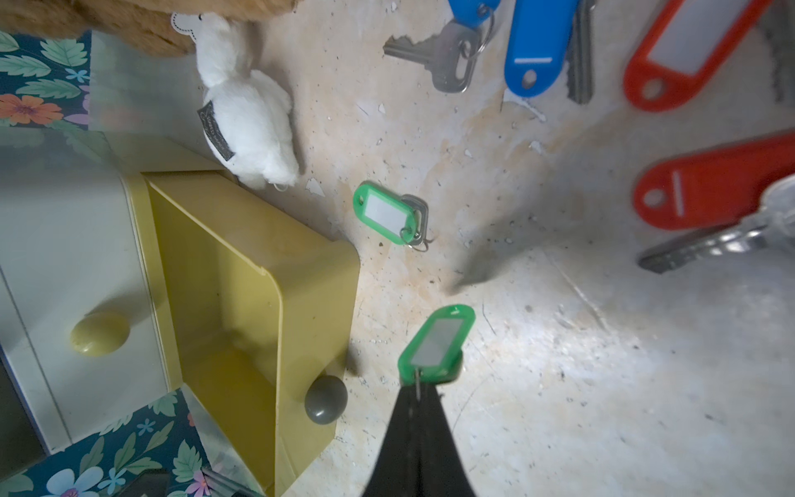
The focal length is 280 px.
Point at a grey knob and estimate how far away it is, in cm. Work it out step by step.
Pixel: (325, 400)
Endpoints: (308, 390), (344, 410)
Size in pixels = sqrt((344 - 308)^2 + (410 - 390)^2) = 41 px
Actual size ≈ 2.8 cm
Depth = focal length * actual size / size in pixels = 280 * 2.8 / 41 = 19.1 cm
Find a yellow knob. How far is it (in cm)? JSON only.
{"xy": [99, 334], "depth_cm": 19.2}
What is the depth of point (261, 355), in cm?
29.7
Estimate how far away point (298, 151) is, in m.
0.199
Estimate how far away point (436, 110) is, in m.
0.135
